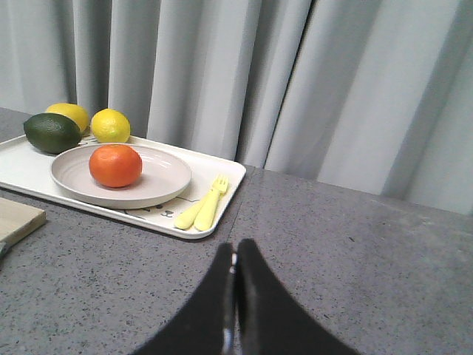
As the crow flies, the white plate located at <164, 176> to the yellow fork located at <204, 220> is 6 inches.
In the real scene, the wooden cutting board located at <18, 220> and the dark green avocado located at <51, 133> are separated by 9 inches, point to point.
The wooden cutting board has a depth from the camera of 16 inches.
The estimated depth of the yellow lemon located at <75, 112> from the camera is 26 inches.
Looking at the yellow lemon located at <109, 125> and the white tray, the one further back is the yellow lemon.
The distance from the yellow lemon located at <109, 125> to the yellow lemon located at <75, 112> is 3 inches.
